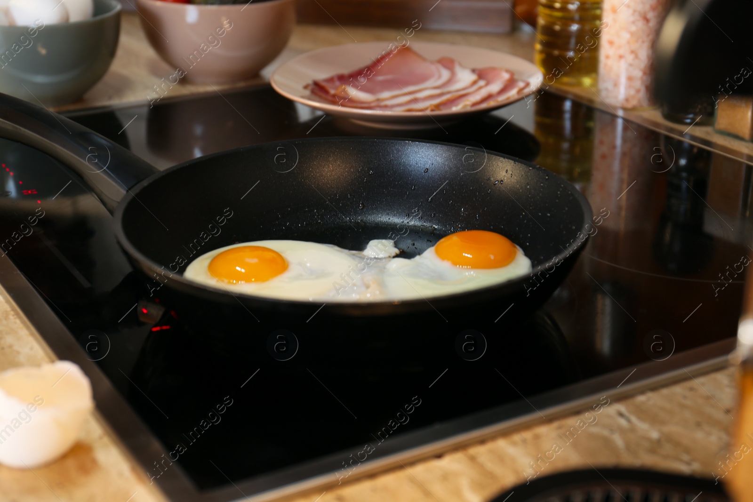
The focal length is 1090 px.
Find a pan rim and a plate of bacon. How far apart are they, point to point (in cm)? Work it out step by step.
Pan rim: at (342, 306), depth ≈ 51.1 cm
Plate of bacon: at (405, 83), depth ≈ 86.3 cm
Difference in the image plane ≈ 16.3 cm
Depth difference = 86.3 - 51.1 = 35.2 cm
Straight-line distance = √(difference in the image plane² + depth difference²) = √(16.3² + 35.2²) = 38.8 cm
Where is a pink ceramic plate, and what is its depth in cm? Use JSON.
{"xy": [362, 58], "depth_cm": 93.8}
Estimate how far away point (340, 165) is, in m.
0.706
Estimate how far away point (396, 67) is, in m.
0.880
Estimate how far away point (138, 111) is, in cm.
88.5
